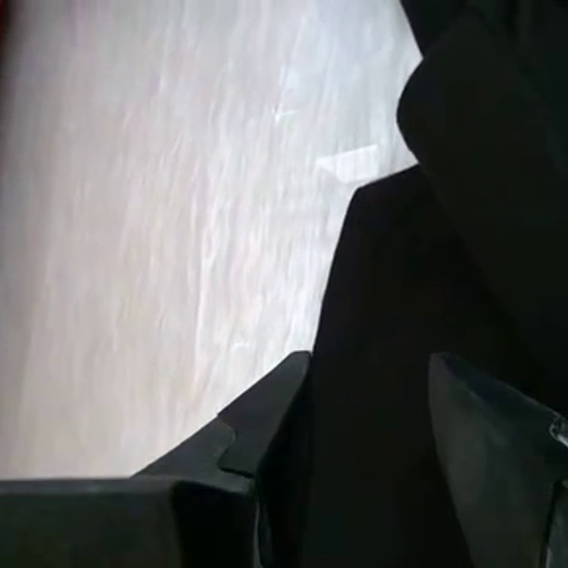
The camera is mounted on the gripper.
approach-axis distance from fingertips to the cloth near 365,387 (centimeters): 6.2
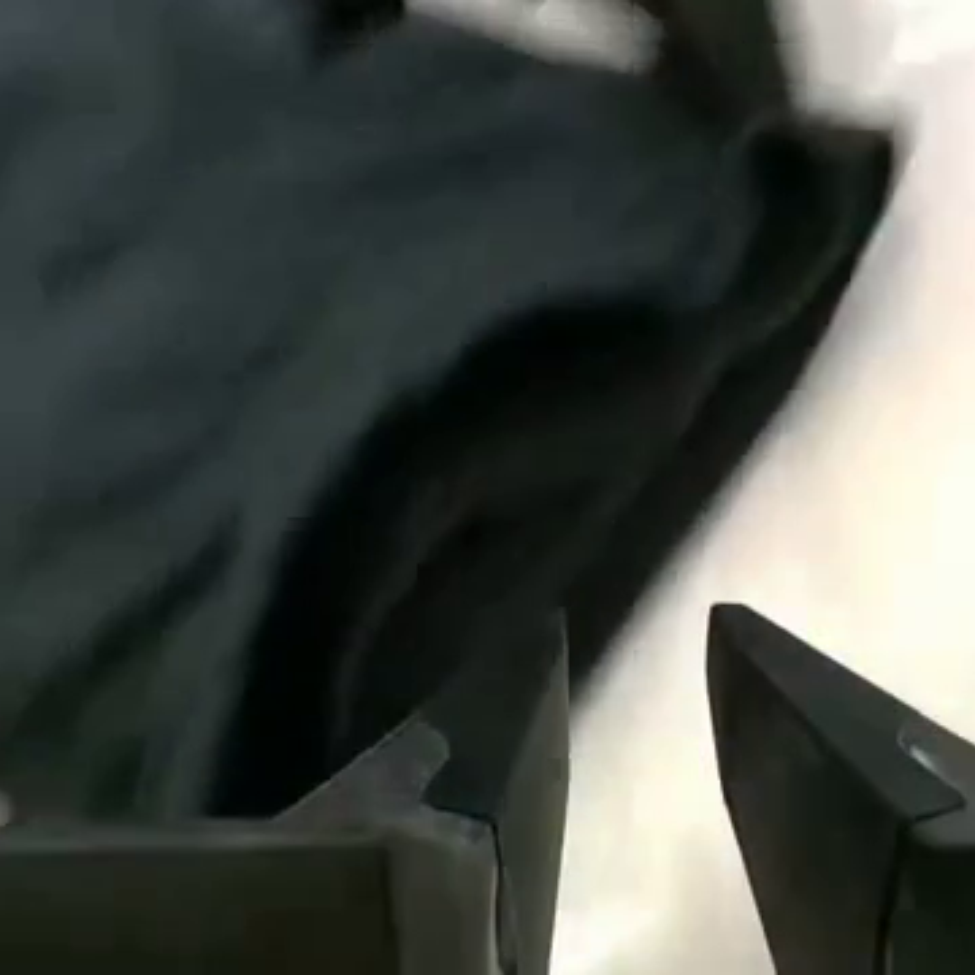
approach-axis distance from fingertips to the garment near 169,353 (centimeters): 14.3
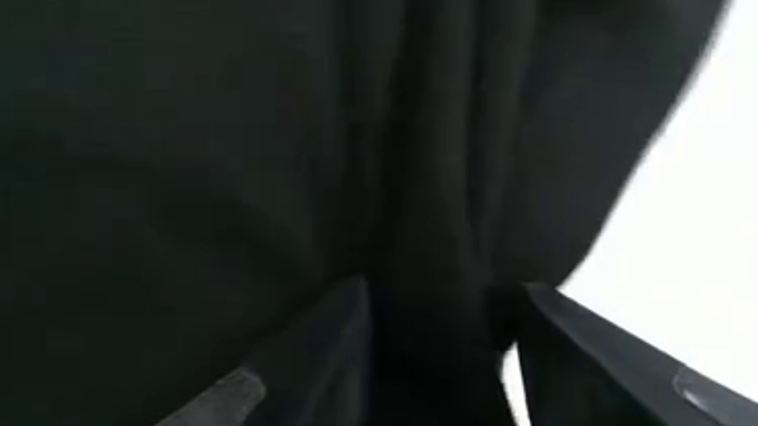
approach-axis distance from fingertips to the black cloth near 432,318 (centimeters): 0.5
